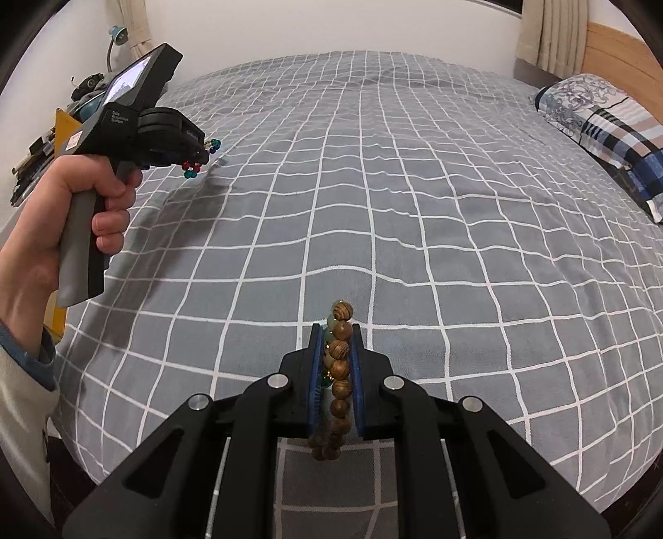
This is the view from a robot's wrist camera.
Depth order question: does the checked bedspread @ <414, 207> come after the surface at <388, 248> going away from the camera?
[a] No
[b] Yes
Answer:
b
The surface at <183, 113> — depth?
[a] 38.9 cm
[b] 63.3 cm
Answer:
b
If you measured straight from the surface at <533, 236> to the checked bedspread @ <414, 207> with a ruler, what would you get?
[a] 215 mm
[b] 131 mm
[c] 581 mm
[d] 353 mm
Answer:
b
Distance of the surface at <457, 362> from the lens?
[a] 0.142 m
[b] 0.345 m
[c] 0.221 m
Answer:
a
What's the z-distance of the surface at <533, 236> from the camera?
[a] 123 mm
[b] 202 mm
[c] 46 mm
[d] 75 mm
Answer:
b
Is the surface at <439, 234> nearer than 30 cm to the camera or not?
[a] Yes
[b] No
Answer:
a
